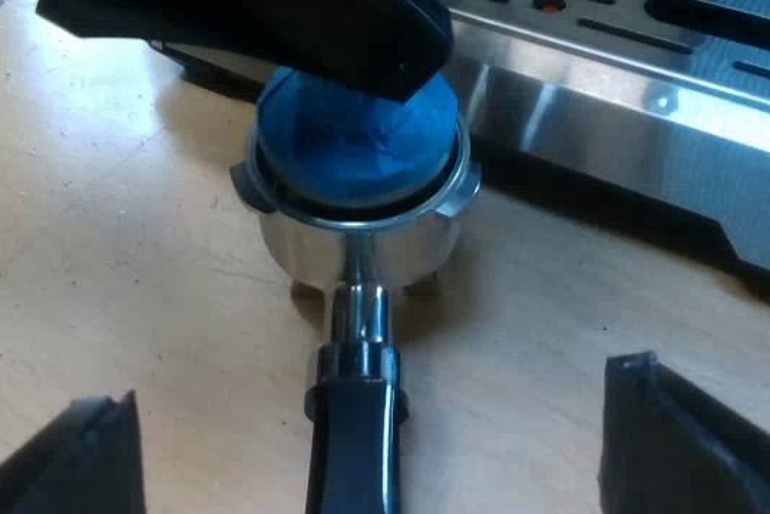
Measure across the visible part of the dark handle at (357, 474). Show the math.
Real span ≈ 2.0 cm
Opposite edges: (310, 473), (397, 476)
Span in the image = √((397 − 310)² + (476 − 473)²) = 87 px
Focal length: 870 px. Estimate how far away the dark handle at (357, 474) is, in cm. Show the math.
Distance from the camera = focal length × real span / span in the image = 870 × 2.0 / 87 = 20.0 cm
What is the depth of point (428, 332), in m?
0.267
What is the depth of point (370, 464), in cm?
20.0
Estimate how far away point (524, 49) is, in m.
0.276
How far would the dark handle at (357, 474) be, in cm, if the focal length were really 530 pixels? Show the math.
Distance from the camera = focal length × real span / span in the image = 530 × 2.0 / 87 = 12.2 cm
